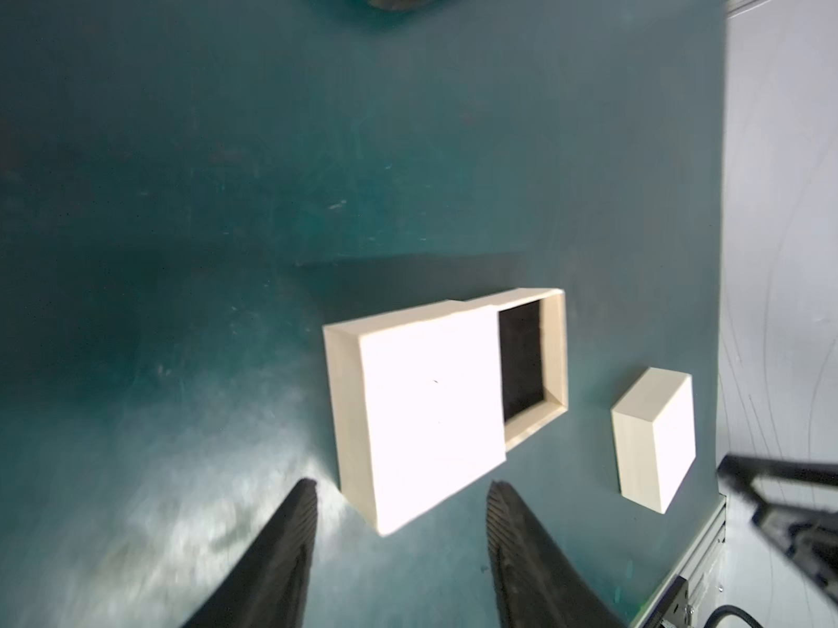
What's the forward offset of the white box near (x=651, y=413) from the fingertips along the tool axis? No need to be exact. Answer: roughly 7 in
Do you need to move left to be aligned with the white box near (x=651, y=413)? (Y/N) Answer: N
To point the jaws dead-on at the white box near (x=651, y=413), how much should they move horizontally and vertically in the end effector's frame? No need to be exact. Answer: right: 9 in, down: 5 in
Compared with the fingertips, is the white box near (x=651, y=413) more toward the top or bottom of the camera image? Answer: top
